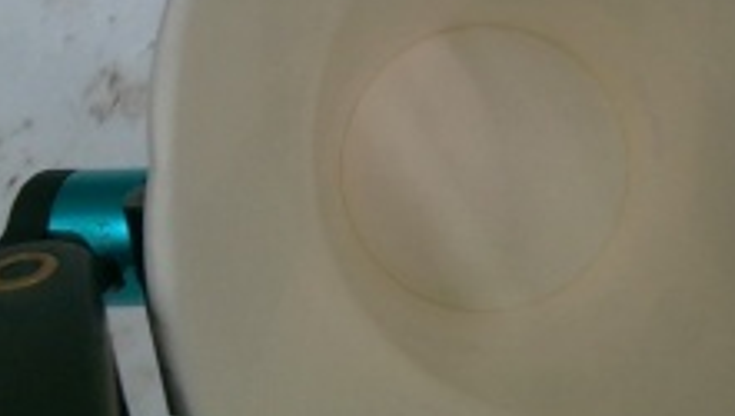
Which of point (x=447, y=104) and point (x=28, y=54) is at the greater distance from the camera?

point (x=28, y=54)

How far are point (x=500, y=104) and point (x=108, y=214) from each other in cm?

7.0

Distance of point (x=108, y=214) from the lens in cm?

7.7

